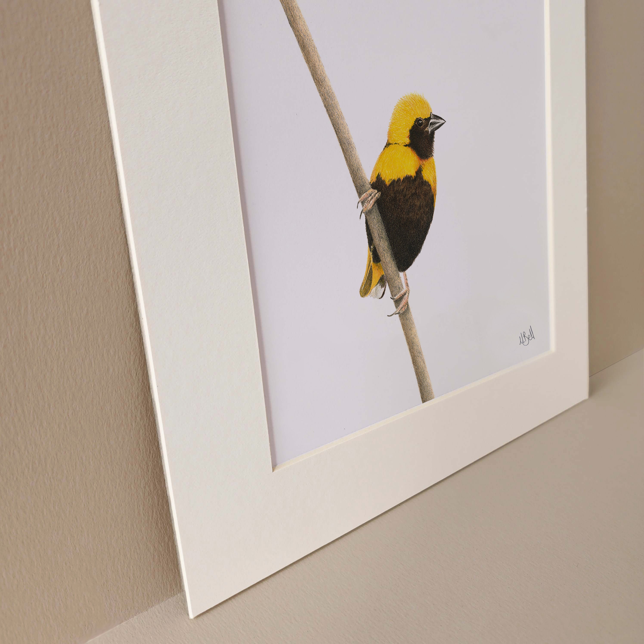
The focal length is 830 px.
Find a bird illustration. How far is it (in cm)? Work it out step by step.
Location: (402, 192)
Edges: (391, 314), (418, 94)
Apparent size = sqrt((418 - 391)^2 + (314 - 94)^2) = 222 px
True size ≈ 11.5 cm
Distance from the camera = focal length * true size / apparent size = 830 * 11.5 / 222 = 43.0 cm
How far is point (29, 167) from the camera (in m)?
0.334
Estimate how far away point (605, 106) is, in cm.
56.2
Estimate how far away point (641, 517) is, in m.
0.409
